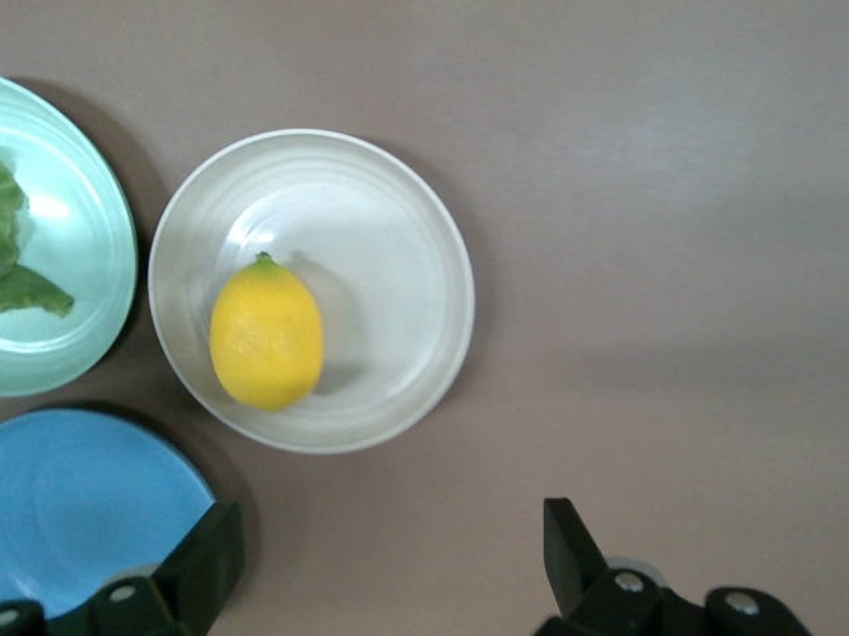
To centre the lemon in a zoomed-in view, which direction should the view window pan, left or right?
left
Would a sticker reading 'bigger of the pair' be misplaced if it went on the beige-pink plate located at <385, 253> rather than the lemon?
no
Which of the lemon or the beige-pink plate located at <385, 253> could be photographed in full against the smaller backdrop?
the lemon
